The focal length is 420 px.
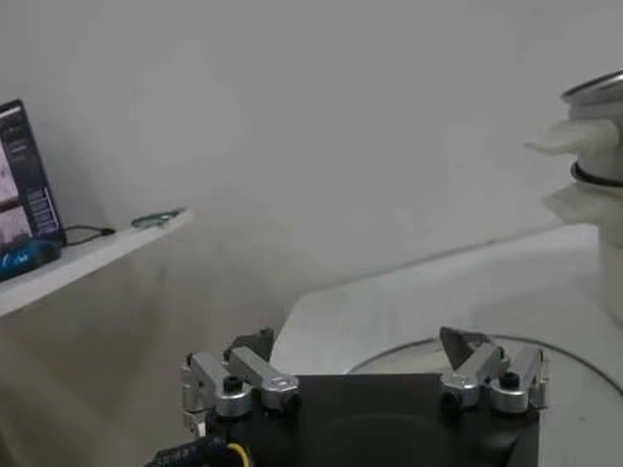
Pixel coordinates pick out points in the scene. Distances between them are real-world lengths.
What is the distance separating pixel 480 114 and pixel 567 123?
1.027ft

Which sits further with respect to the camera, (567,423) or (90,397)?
(90,397)

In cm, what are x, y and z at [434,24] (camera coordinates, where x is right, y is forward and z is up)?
(18.5, 61.4, 31.2)

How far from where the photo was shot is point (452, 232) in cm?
68.9

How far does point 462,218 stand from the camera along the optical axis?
2.230ft

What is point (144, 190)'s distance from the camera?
31.18 inches

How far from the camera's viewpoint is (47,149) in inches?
32.05

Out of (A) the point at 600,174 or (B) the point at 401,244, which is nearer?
(A) the point at 600,174

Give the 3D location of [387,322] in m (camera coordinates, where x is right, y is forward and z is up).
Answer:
(0.099, 0.534, -0.116)

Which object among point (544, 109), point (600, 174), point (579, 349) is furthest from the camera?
point (544, 109)

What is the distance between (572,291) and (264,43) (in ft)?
1.87

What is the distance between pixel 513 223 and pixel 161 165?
0.62 m

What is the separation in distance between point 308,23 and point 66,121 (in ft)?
1.58

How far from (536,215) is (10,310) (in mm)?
689

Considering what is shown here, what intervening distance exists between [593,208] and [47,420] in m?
1.17

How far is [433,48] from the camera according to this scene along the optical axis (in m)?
0.62

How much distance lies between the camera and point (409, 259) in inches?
28.16

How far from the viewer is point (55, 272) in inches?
16.48

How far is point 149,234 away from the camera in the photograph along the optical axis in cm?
54.4

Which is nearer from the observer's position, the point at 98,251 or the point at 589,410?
the point at 589,410

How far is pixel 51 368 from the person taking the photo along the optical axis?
955 mm

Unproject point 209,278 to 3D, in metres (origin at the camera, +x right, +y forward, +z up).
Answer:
(-0.192, 0.809, -0.086)

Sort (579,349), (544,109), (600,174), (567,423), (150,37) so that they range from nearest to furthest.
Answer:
(567,423), (600,174), (579,349), (544,109), (150,37)
